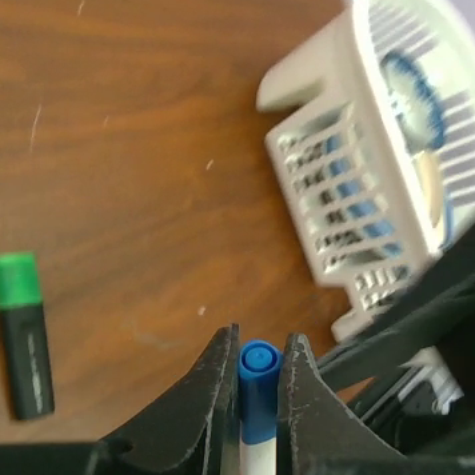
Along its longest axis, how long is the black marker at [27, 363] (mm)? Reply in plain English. The longest side of the black marker at [27, 363] is approximately 104 mm.
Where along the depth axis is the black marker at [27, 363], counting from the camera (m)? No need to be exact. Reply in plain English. The z-distance from the camera to the black marker at [27, 363] is 0.32 m.
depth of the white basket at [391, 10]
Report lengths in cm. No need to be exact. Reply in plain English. In this image, the depth of the white basket at [391, 10] is roughly 56 cm.
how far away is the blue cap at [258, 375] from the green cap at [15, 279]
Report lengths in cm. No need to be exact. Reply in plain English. A string stretched from the green cap at [15, 279] to the blue cap at [258, 375] would measure 26 cm.
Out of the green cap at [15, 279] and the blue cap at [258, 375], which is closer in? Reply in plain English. Of the two, the green cap at [15, 279] and the blue cap at [258, 375], the one nearest the camera is the blue cap.
